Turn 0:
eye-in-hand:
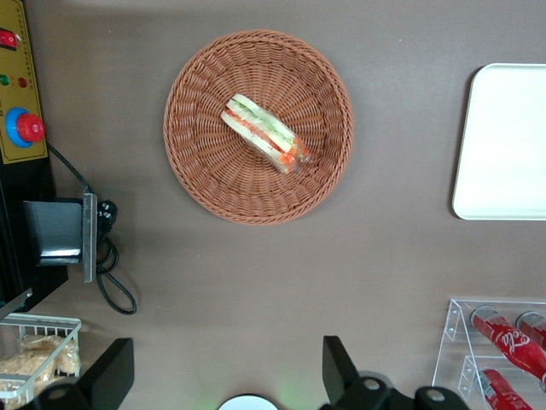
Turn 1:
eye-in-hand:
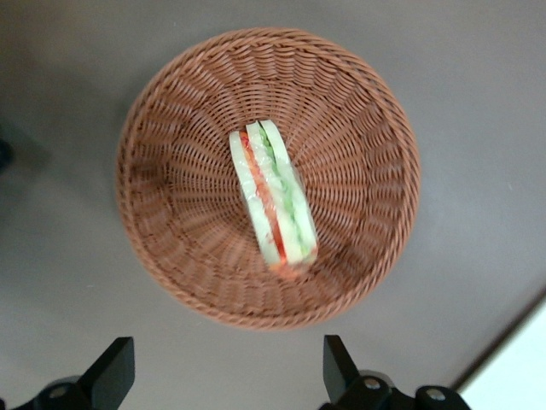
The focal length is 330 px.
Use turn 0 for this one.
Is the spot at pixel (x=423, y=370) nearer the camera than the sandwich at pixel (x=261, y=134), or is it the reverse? the sandwich at pixel (x=261, y=134)
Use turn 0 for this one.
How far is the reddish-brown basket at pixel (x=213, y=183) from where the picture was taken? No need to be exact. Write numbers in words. fifty-seven centimetres
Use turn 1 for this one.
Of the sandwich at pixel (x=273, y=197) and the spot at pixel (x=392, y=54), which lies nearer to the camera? the sandwich at pixel (x=273, y=197)
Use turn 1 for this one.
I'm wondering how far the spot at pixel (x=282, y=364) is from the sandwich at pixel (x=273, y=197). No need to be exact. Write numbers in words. twenty-five centimetres
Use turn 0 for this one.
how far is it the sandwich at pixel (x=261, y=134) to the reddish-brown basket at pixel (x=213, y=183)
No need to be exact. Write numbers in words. fifteen centimetres
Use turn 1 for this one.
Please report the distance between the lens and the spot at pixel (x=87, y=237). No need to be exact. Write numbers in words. thirty-nine centimetres
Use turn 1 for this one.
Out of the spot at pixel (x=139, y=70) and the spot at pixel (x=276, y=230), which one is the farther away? the spot at pixel (x=139, y=70)
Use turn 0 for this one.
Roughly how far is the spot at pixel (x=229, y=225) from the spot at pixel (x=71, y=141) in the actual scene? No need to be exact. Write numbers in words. thirty centimetres
